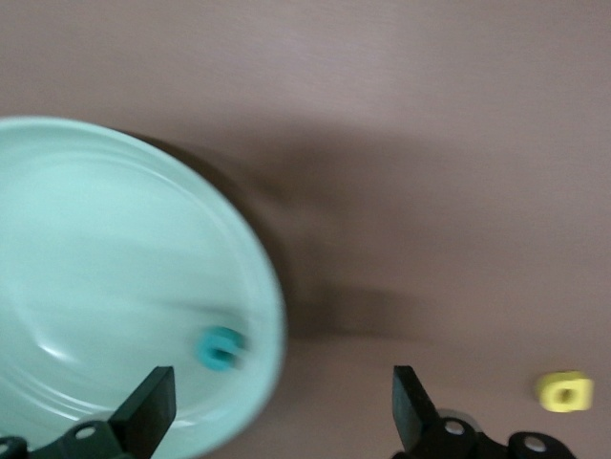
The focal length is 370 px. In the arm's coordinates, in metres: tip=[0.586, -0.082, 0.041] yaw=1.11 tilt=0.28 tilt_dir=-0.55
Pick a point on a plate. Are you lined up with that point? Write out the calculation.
Plate: pixel (135, 272)
Spot straight below the gripper: (291, 313)
Error right in the picture ≈ -0.083 m
Error up in the picture ≈ 0.028 m
Picture right, in the arm's axes = (cos(yaw), sin(yaw)) = (cos(1.11), sin(1.11)) = (0.445, 0.896)
Picture up, in the arm's axes = (-sin(yaw), cos(yaw)) = (-0.896, 0.445)
Move = error right * picture right + error up * picture up = -0.083 * (0.445, 0.896) + 0.028 * (-0.896, 0.445) = (-0.062, -0.062) m
Target = tip + move = (0.586, -0.082) + (-0.062, -0.062) = (0.524, -0.144) m
Distance to move = sqrt((-0.062)^2 + (-0.062)^2) = 0.088 m
Lined up (within 0.02 m)? 0.088 >= 0.02, so no
